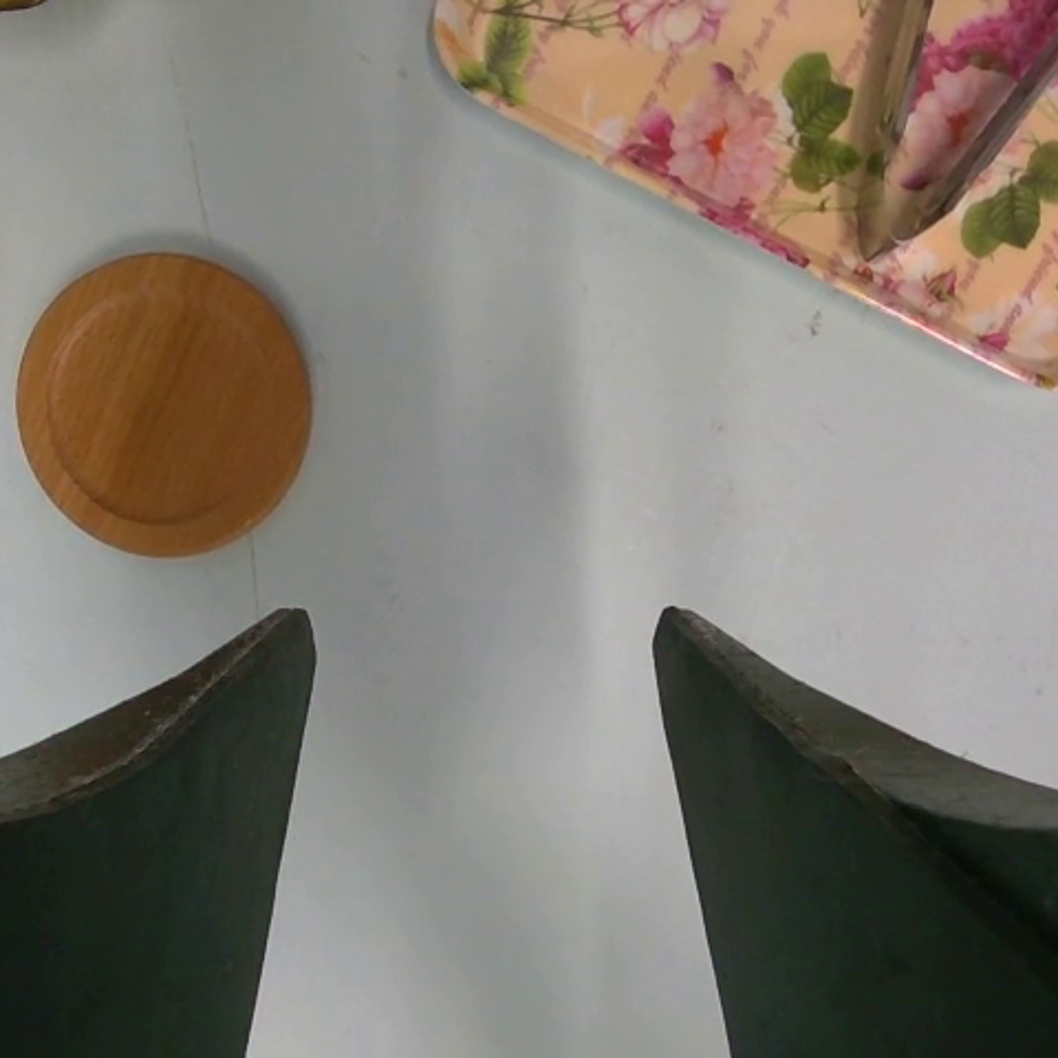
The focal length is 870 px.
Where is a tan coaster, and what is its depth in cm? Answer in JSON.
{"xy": [162, 384], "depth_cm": 25.4}
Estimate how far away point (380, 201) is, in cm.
25.0
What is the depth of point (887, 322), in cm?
24.3
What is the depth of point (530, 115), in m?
0.237
